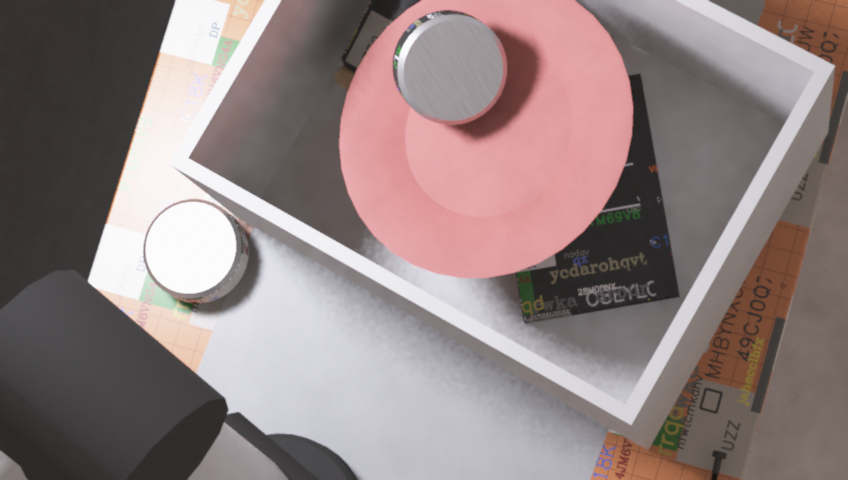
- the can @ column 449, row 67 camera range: 1.70 meters.
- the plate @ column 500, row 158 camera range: 1.73 meters.
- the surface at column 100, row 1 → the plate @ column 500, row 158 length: 0.80 meters.
